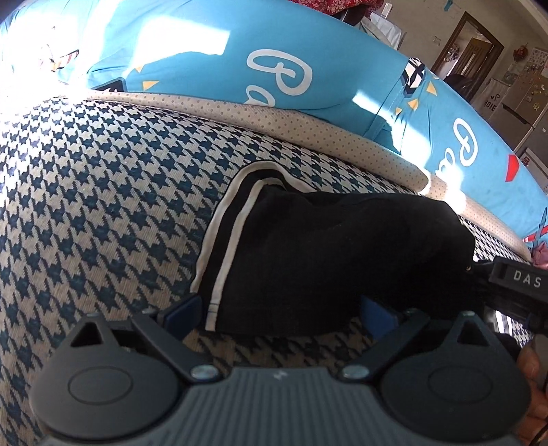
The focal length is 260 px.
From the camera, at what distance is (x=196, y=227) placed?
187 millimetres

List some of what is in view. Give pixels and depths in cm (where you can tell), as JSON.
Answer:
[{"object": "houndstooth cover", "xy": [102, 191], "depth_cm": 17.1}, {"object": "doorway", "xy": [469, 51]}, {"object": "fridge", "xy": [520, 106]}]

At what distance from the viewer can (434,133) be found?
309 millimetres

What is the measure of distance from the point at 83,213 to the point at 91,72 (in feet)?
0.742

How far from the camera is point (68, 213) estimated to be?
5.88 inches

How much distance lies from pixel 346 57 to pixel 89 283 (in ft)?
1.154

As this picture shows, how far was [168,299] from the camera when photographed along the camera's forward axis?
0.151 meters

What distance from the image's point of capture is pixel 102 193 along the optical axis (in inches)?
6.73

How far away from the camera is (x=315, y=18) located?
23.1cm

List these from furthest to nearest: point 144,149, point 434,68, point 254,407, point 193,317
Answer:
point 434,68, point 144,149, point 193,317, point 254,407

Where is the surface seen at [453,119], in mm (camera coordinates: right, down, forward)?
(268, -181, 297)

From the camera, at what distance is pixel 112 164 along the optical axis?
0.615 feet

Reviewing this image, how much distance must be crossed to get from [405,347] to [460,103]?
417mm

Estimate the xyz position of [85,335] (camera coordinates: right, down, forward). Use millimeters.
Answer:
(-70, 36, 67)

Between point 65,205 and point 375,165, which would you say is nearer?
point 65,205

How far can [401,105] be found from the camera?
0.287m

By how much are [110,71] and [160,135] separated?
140 millimetres

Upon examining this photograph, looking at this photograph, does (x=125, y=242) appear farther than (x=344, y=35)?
No
